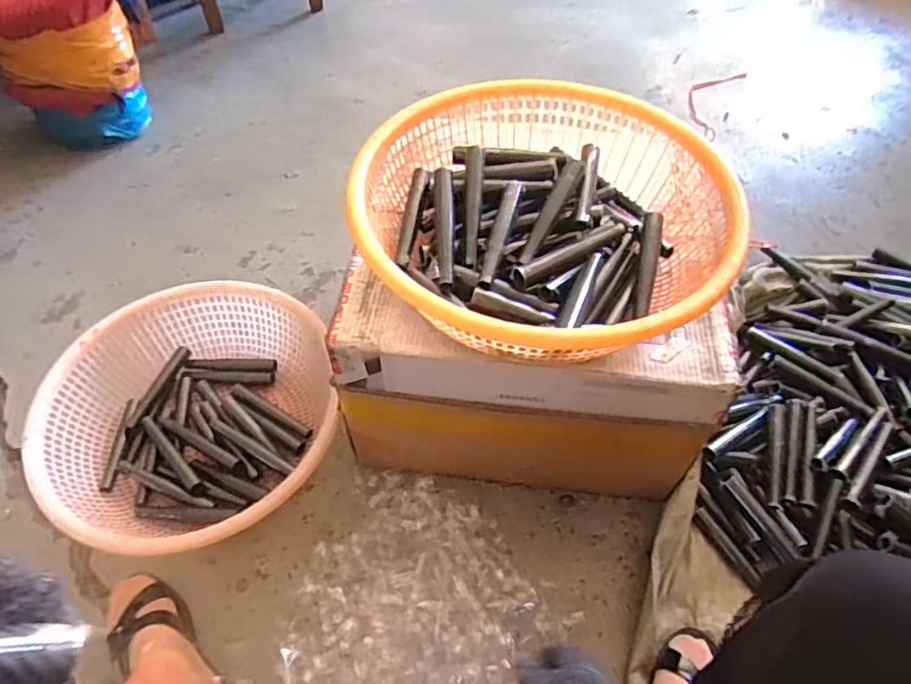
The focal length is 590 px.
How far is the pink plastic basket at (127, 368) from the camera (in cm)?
85.5
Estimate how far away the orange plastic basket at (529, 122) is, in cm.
65.3
